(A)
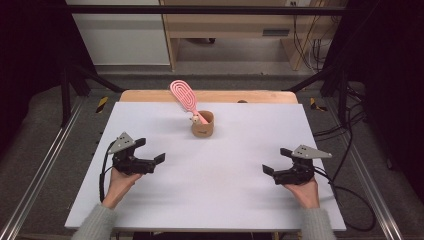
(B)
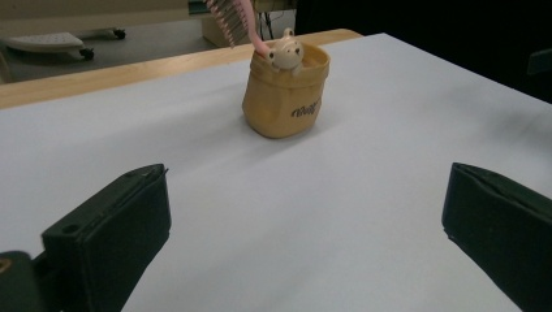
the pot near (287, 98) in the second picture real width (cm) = 7.5
